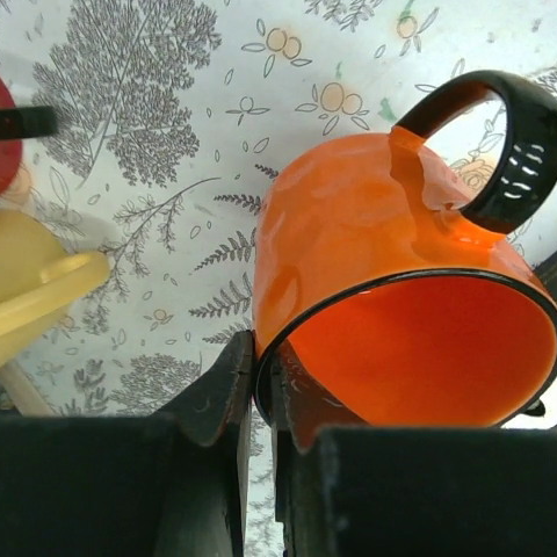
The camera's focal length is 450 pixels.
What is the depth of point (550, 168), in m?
0.097
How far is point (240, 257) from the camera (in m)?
0.254
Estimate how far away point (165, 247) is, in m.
0.257
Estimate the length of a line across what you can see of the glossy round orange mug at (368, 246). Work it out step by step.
Real size ≈ 7.8 cm
Edges: (256, 246), (512, 248)
Size in pixels = √((512 − 256)² + (248 − 246)²) = 256 px
